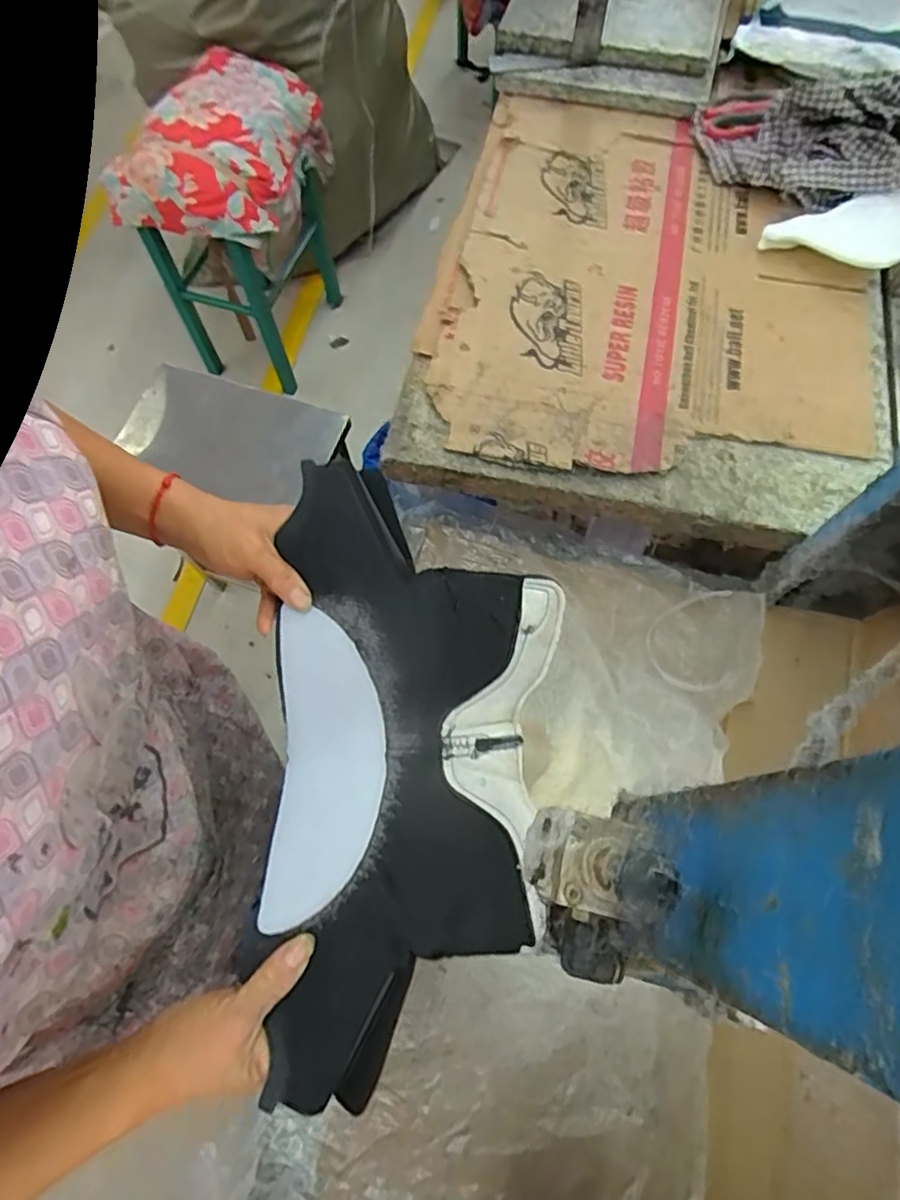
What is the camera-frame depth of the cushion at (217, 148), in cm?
122.2
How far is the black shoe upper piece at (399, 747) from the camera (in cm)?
40.3
